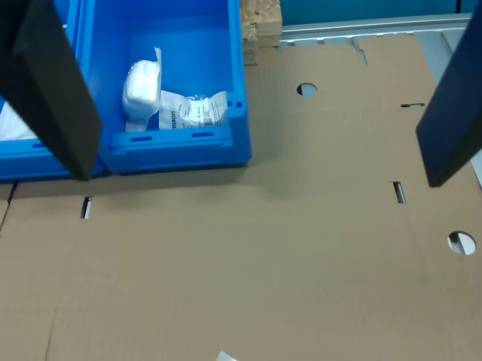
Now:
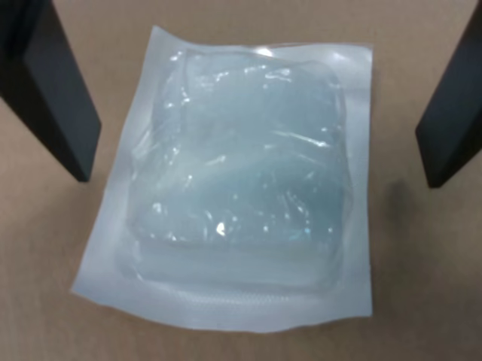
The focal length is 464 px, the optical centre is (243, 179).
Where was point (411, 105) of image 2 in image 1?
out of view
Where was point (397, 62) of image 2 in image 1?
out of view
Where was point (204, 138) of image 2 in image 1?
out of view
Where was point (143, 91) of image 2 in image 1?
out of view
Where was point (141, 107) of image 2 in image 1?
out of view
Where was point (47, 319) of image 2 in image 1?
out of view
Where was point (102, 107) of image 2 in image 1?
out of view
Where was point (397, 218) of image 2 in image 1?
out of view
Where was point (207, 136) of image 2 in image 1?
out of view
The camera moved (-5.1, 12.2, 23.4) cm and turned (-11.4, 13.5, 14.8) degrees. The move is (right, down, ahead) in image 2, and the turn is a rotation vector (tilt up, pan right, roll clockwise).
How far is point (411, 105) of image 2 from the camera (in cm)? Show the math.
In image 1: out of view, so can't triangulate
Estimated depth ≈ 14.4 cm
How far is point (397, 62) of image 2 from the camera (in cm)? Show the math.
In image 1: out of view, so can't triangulate
Estimated depth ≈ 15.1 cm
